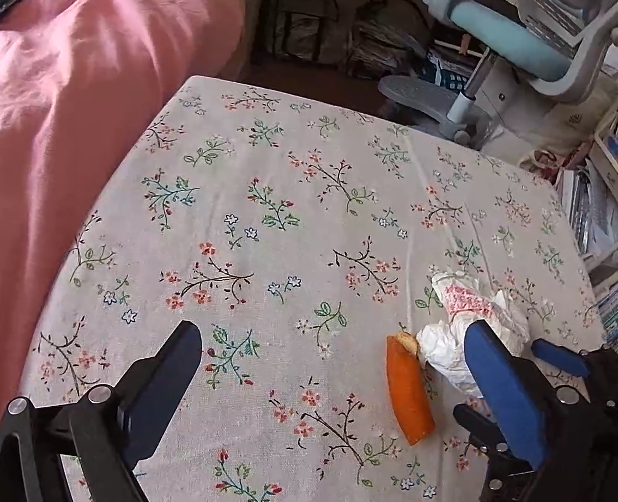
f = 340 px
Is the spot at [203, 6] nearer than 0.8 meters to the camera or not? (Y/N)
Y
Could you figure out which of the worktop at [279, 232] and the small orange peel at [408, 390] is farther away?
That's the worktop.
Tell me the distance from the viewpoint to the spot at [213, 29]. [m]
It's 0.381 meters away.
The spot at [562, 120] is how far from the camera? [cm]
Approximately 69.3 centimeters.
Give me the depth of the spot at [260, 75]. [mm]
It's roughly 1123 millimeters from the lens.
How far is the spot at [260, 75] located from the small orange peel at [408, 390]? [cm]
About 121.8 centimeters apart.
